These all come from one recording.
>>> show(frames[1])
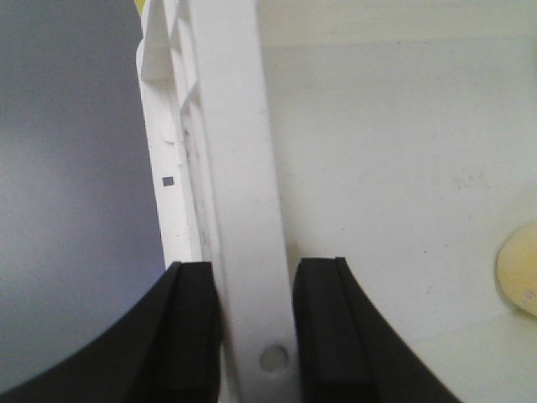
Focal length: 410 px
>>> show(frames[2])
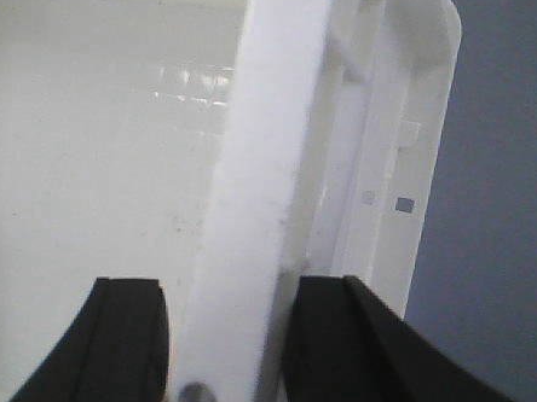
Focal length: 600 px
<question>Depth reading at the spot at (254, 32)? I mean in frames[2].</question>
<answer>Somewhere near 0.090 meters.</answer>
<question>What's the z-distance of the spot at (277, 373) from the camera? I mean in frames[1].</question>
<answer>Its depth is about 0.087 meters.</answer>
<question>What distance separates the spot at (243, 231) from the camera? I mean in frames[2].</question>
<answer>Roughly 0.088 meters from the viewpoint.</answer>
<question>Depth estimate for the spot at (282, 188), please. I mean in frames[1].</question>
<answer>Looks like 0.344 meters.</answer>
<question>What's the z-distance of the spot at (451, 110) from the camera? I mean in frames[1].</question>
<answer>Approximately 0.375 meters.</answer>
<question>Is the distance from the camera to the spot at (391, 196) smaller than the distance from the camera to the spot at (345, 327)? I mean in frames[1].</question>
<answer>No.</answer>
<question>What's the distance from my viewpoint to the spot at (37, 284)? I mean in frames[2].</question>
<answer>The spot at (37, 284) sits about 0.367 meters away.</answer>
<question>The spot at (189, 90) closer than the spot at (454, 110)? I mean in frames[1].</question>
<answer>Yes.</answer>
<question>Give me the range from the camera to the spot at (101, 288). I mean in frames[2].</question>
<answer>Approximately 0.101 meters.</answer>
